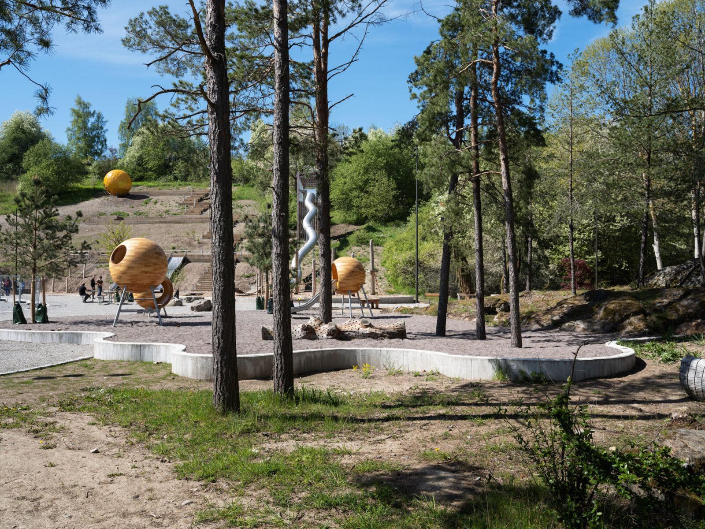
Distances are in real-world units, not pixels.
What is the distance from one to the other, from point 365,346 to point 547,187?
1749 cm

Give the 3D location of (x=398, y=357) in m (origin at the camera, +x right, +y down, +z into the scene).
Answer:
(0.92, 1.88, 10.91)

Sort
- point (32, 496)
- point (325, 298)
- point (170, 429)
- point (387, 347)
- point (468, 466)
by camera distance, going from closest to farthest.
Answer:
point (32, 496) → point (468, 466) → point (170, 429) → point (387, 347) → point (325, 298)

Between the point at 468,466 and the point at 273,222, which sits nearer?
the point at 468,466

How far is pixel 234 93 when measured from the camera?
9555 millimetres

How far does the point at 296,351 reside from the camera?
34.8 feet

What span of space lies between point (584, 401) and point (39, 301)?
1146 inches

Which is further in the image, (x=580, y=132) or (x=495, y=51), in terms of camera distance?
(x=580, y=132)

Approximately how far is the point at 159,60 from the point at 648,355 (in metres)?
10.4

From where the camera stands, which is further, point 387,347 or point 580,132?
point 580,132

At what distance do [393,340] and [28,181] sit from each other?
195 ft

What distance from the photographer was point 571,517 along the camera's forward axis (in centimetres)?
363

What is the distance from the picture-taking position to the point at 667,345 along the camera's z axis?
11.5m

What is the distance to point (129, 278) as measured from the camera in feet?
51.2

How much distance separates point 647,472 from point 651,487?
0.29 m

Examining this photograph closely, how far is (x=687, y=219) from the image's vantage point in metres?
21.3

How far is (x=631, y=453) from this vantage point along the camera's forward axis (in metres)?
3.96

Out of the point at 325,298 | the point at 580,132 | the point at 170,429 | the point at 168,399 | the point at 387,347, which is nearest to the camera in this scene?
the point at 170,429

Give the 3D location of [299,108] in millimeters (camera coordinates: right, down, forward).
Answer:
(-1559, -4575, 15898)

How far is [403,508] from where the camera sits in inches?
164

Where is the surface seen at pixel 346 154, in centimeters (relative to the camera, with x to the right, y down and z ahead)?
(-17, -294, 1453)

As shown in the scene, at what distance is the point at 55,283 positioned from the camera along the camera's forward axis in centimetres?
3944

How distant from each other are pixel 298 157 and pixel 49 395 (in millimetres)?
8080
